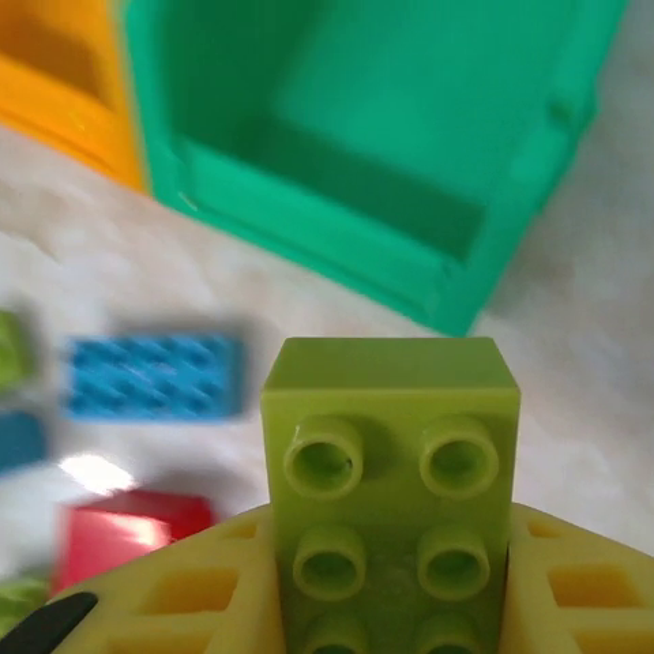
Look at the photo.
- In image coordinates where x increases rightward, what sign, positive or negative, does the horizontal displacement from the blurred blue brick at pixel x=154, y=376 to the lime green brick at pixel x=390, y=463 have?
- positive
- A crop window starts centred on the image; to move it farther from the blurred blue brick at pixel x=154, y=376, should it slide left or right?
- right
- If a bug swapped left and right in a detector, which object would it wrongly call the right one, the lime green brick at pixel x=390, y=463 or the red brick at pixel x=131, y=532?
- the red brick
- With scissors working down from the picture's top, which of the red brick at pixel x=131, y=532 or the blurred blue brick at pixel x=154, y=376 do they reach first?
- the blurred blue brick
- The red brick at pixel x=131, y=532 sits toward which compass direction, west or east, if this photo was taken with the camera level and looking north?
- west
